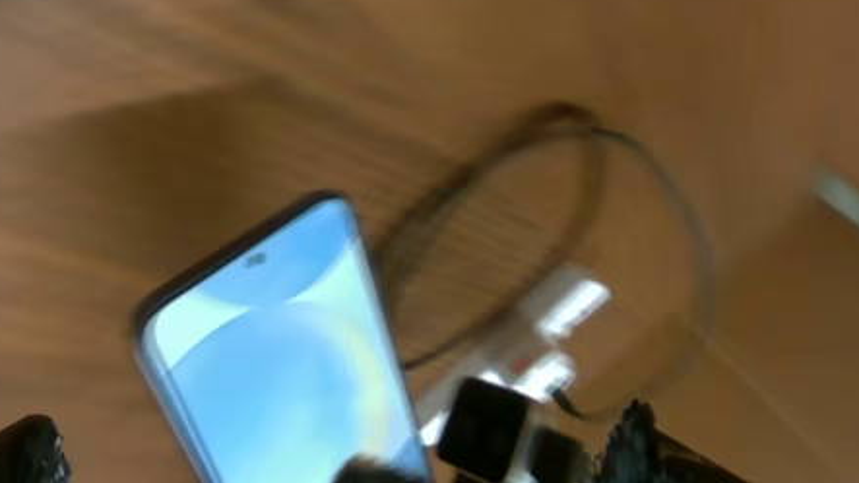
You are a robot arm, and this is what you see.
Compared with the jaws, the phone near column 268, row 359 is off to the left.
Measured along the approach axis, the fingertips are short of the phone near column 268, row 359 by 7 centimetres.
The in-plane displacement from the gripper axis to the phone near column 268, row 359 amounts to 2 centimetres to the left and 4 centimetres down.
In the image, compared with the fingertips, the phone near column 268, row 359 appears higher.
